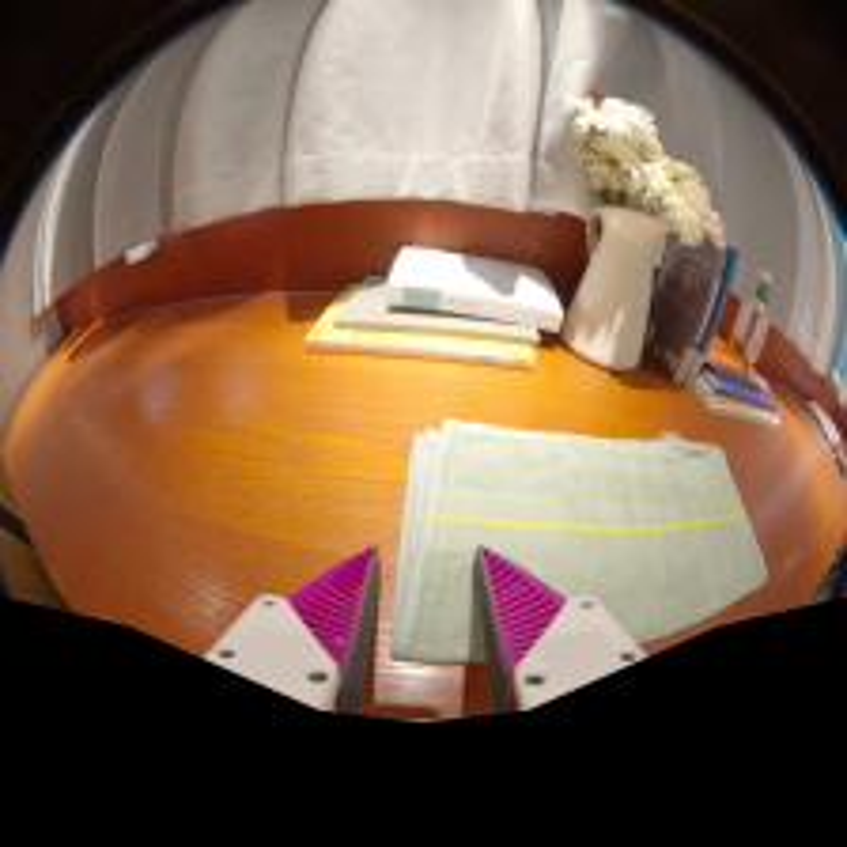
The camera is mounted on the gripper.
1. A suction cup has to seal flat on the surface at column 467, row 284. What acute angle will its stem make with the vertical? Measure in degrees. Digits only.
9
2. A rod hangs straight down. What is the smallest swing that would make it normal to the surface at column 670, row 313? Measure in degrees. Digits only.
89
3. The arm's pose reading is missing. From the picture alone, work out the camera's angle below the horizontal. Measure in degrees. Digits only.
43
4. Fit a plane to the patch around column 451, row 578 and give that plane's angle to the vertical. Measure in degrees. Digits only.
89
